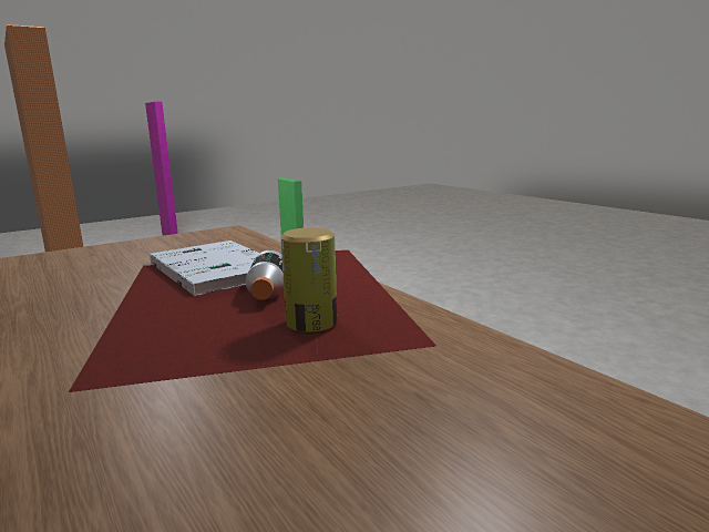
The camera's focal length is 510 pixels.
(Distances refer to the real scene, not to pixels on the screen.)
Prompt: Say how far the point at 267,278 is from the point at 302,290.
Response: about 12.3 centimetres

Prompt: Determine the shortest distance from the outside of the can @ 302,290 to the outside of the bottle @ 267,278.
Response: about 5.3 centimetres

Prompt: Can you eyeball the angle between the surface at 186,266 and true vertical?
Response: about 90 degrees

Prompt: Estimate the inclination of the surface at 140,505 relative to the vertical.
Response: about 90 degrees

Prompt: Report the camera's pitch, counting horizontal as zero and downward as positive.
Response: about 16 degrees

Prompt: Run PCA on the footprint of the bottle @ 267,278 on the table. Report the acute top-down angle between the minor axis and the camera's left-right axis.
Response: about 3 degrees

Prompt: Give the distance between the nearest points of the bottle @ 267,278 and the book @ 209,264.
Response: about 0.6 centimetres

